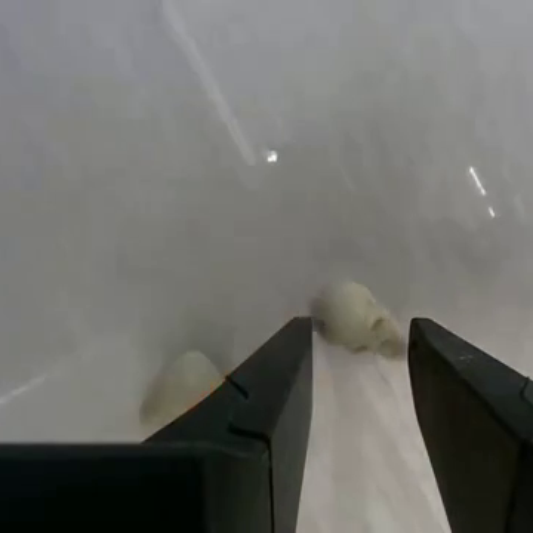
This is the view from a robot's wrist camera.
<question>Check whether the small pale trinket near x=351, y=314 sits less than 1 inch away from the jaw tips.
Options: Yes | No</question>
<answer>Yes</answer>
